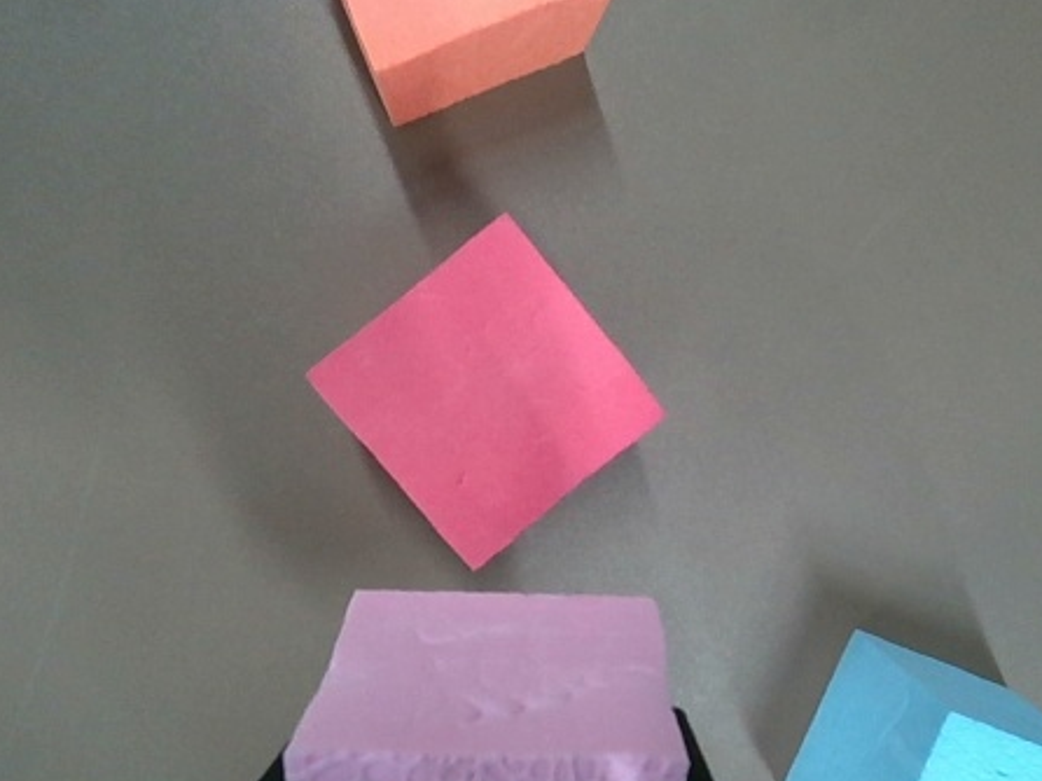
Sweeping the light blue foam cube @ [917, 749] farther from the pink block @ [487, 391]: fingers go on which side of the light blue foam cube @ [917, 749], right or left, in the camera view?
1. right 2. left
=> 2
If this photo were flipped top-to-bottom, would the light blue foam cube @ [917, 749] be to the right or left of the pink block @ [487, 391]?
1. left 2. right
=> 2
